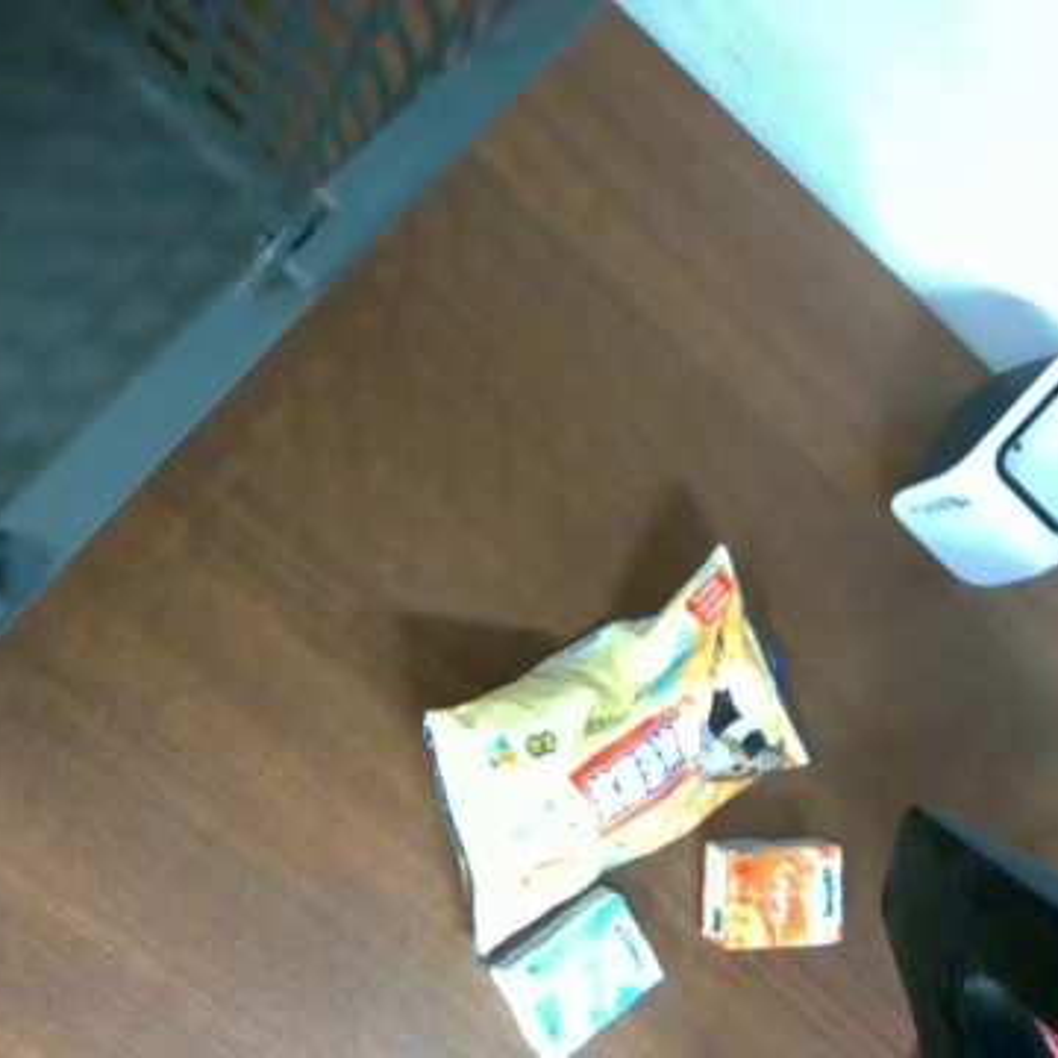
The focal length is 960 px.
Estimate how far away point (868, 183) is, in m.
0.59
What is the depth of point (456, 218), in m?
0.54
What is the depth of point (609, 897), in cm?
48.8
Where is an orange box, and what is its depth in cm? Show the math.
Position in the image: (771, 880)
Endpoints: (772, 841), (772, 947)
Size in the image = 947 - 841 = 106 px
Physical size ~ 5.7 cm
Depth = focal length * physical size / size in the image = 960 * 5.7 / 106 = 51.6 cm
